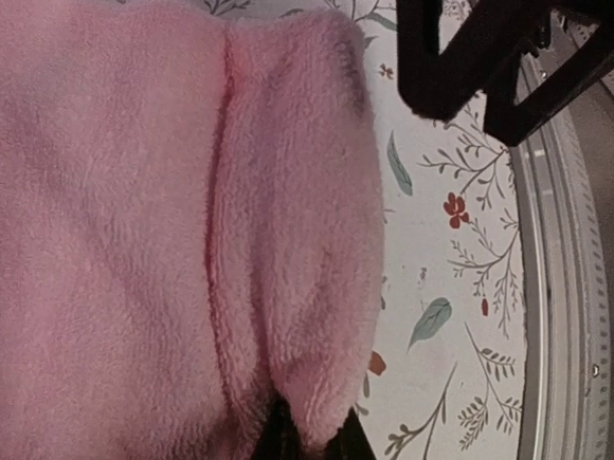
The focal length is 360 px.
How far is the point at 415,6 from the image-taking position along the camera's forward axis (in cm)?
7.3

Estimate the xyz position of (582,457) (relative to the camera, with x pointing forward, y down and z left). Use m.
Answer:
(0.166, 0.159, -0.193)

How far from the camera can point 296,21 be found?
0.356 feet

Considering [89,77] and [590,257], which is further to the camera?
[590,257]

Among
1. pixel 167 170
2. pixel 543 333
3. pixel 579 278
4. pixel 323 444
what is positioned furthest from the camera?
pixel 579 278

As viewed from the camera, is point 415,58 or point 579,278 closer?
point 415,58

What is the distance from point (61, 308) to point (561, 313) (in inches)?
9.99

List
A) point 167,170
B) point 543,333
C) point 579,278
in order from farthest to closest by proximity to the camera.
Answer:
point 579,278
point 543,333
point 167,170

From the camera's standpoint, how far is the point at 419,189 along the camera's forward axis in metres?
0.158

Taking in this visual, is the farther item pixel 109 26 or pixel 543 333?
pixel 543 333

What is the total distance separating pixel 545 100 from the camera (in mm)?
96

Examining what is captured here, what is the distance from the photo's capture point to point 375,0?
0.196m

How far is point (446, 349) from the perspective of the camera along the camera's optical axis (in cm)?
13.9

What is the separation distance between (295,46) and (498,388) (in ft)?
0.564

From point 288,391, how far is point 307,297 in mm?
24

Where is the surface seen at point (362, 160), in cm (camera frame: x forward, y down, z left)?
(9.9, -2.0, -1.6)

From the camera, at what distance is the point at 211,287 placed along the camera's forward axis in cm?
9.6

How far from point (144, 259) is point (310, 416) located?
0.057 m

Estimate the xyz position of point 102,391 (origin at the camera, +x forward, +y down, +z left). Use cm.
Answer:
(7.4, 4.0, 5.1)

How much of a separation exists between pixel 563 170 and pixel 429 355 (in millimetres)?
219

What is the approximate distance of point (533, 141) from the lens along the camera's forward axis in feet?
0.757

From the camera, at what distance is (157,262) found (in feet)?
0.290

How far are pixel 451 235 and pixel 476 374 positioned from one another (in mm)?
66
